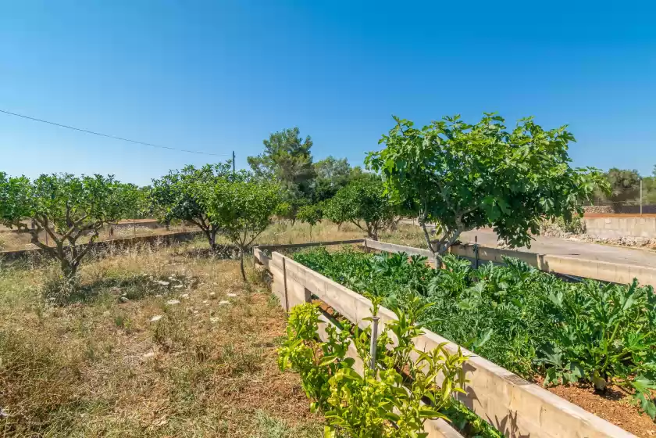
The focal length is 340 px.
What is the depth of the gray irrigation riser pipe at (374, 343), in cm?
216.8
